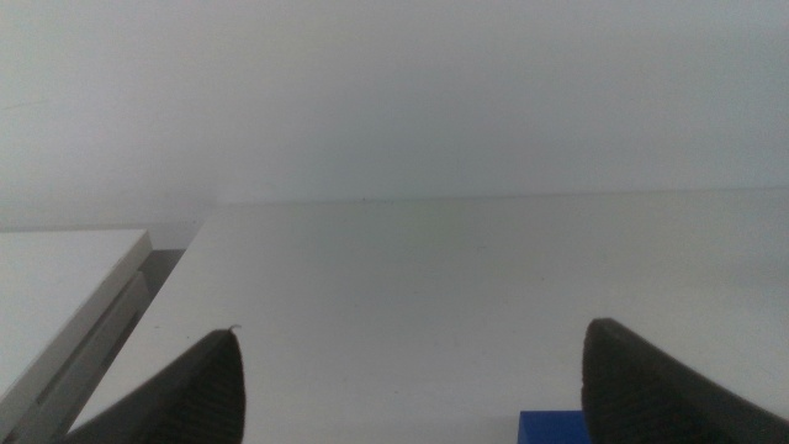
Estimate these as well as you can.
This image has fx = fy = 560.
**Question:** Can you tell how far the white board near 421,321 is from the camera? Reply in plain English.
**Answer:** The depth of the white board near 421,321 is 0.437 m.

